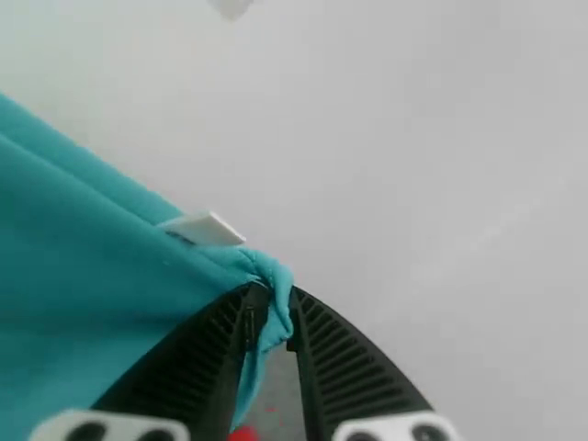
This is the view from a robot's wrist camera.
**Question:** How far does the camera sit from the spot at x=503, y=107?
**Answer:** Approx. 47.8 cm.

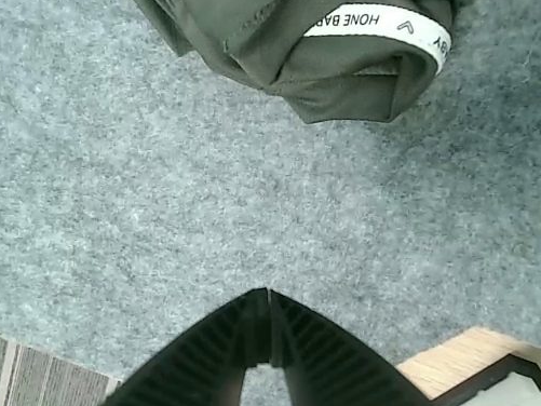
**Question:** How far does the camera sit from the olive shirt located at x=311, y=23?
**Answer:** Approx. 16.9 cm.

